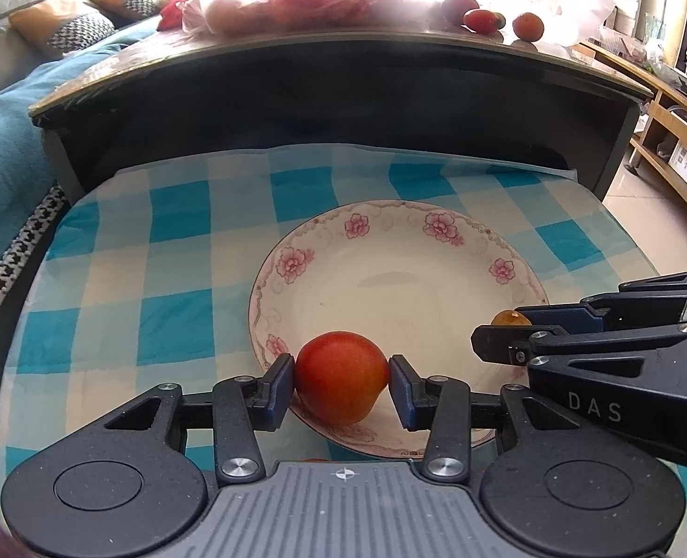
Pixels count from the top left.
What distance separates the point at (144, 243) from the camera? (Unit: centimeters) Round it. Answer in a sentence. -> I'd estimate 26 cm.
i need the depth for the point at (252, 125)
(Unit: centimeters) Round it. Answer in a sentence. -> I'd say 27 cm.
the depth at the point at (439, 75)? (Unit: centimeters) Round it. Tell me briefly. -> Roughly 26 cm.
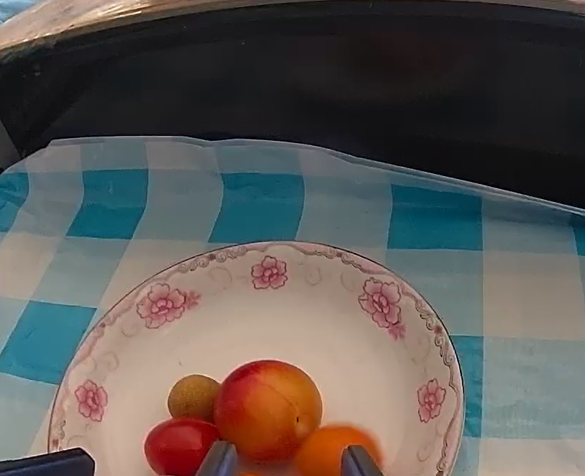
What distance separates the point at (394, 382) from the camera? (Unit: centimeters) Round it. Answer in a sentence. -> I'd estimate 23 cm.
i need the depth for the point at (473, 472)
(Unit: centimeters) Round it. Answer in a sentence. -> I'd say 20 cm.
the depth at the point at (435, 235)? (Unit: centimeters) Round it. Tell me briefly. -> Roughly 31 cm.
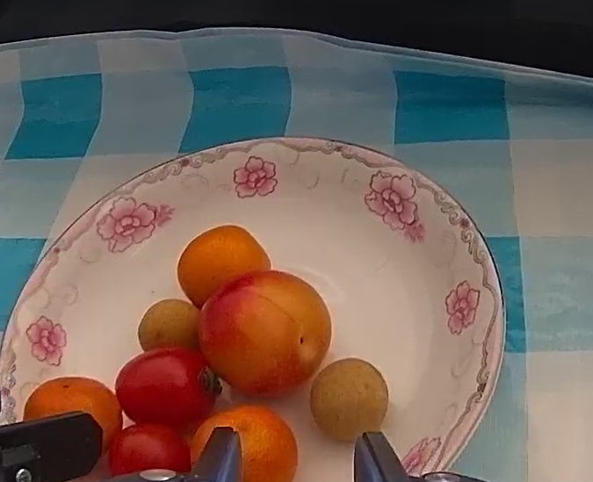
What distance separates the point at (589, 284) from the camera? (Unit: centimeters) Round it. Answer in a sentence. -> I'd estimate 24 cm.
i need the depth for the point at (301, 70)
(Unit: centimeters) Round it. Answer in a sentence. -> I'd say 34 cm.
the depth at the point at (565, 222)? (Unit: centimeters) Round it. Tell me briefly. -> Roughly 26 cm.
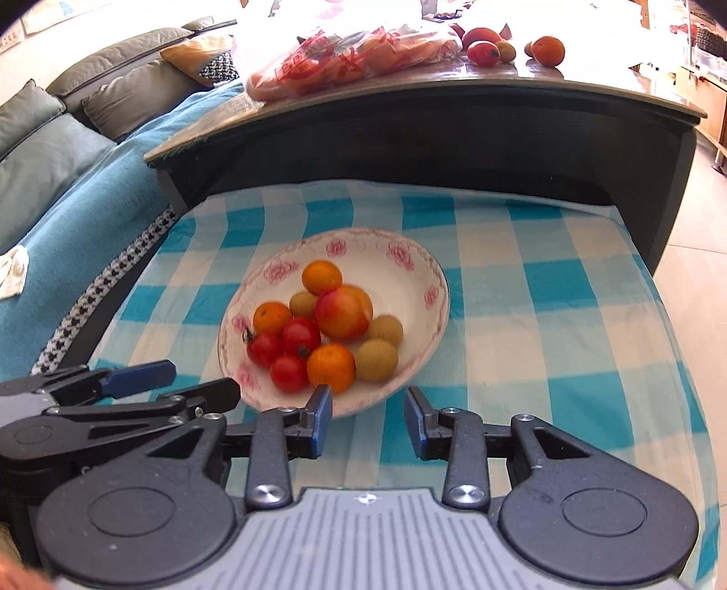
What distance separates the point at (439, 179) from the camera? (Unit: centimeters) Round it. Answer in a sentence. -> I'd estimate 33 cm.
i need the depth for the point at (317, 367)
(Unit: centimeters) Round it. Answer in a sentence. -> I'd say 22 cm.
the depth at the point at (419, 384)? (Unit: centimeters) Round it. Tell me briefly. -> Roughly 23 cm.
